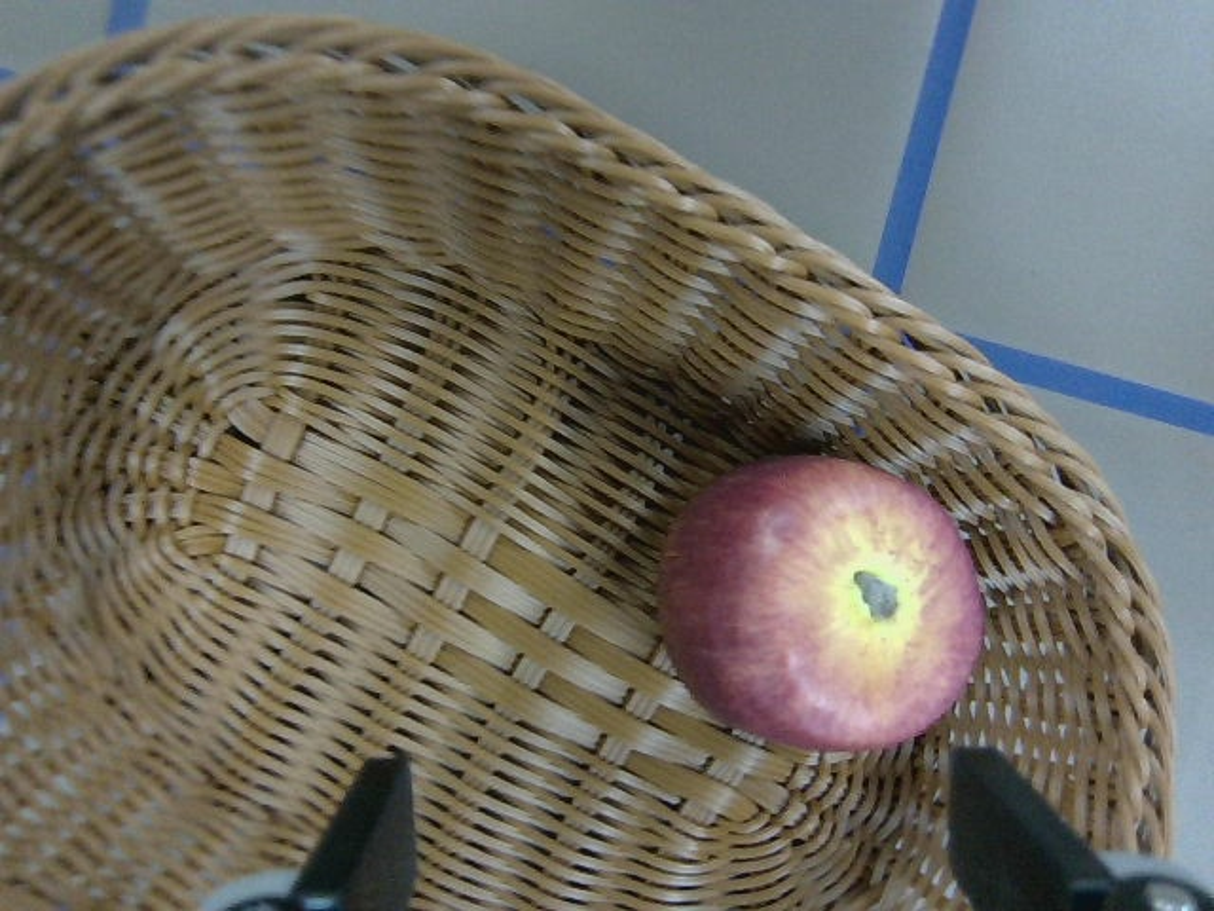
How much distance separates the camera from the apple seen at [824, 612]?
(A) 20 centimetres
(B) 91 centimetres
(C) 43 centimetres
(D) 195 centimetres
(A)
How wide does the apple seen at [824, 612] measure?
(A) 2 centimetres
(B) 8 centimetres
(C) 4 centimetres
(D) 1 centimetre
(B)
